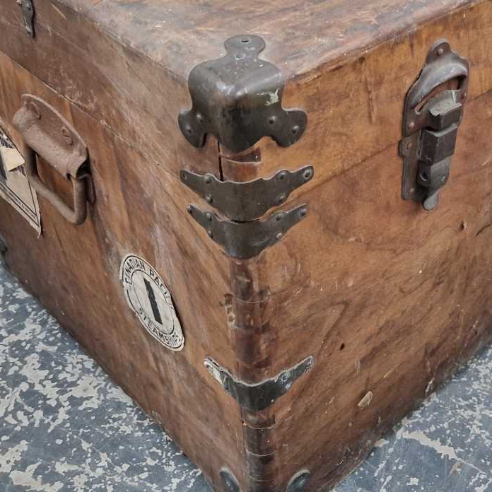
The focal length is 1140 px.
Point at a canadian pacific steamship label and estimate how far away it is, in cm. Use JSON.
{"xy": [3, 163], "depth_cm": 104.9}
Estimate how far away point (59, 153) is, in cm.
91.6
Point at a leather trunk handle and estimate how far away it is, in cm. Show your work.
Position in the image: (54, 155)
Opposite edges: (27, 95), (83, 222)
Apparent size = sqrt((83 - 27)^2 + (222 - 95)^2) = 139 px
Actual size: about 11.3 cm
Distance = focal length * actual size / apparent size = 1140 * 11.3 / 139 = 92.7 cm
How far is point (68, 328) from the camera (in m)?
1.117
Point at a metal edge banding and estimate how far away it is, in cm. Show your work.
Position in the image: (247, 191)
Opposite edges: (182, 182), (311, 179)
Apparent size = sqrt((311 - 182)^2 + (182 - 179)^2) = 129 px
Actual size: about 8.7 cm
Distance = focal length * actual size / apparent size = 1140 * 8.7 / 129 = 76.9 cm
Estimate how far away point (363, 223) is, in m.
0.873
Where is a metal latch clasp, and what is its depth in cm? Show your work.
Position in the image: (432, 124)
Opposite edges: (424, 208), (447, 42)
Apparent size = sqrt((447 - 424)^2 + (208 - 42)^2) = 168 px
Actual size: about 12.8 cm
Distance = focal length * actual size / apparent size = 1140 * 12.8 / 168 = 86.9 cm
